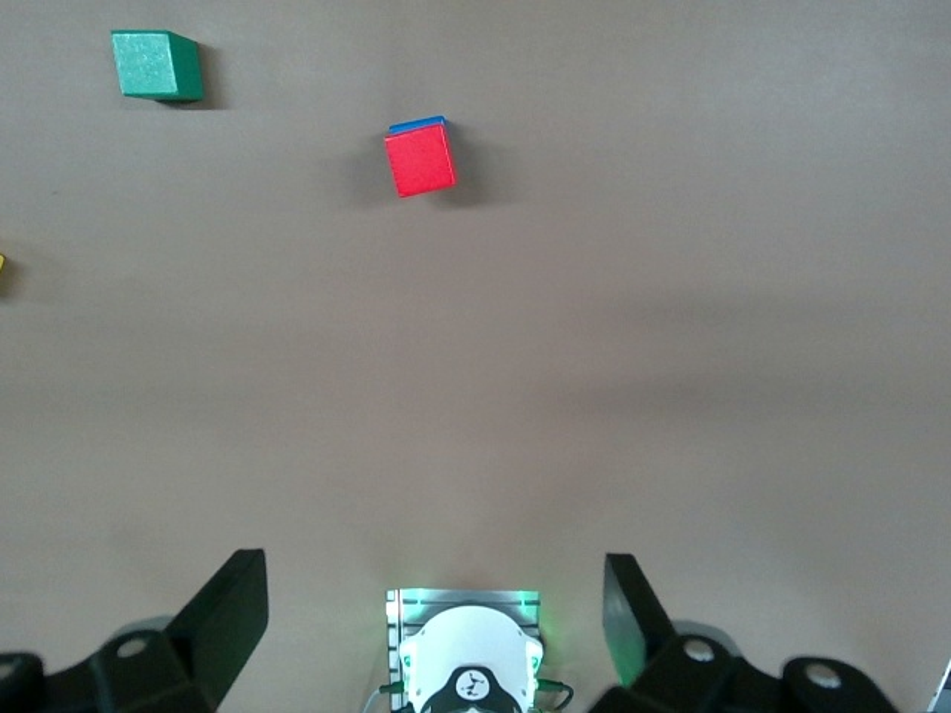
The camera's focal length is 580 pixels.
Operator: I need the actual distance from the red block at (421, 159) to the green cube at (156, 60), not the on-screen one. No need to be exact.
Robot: 24 centimetres.
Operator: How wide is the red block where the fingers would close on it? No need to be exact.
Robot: 5 centimetres.
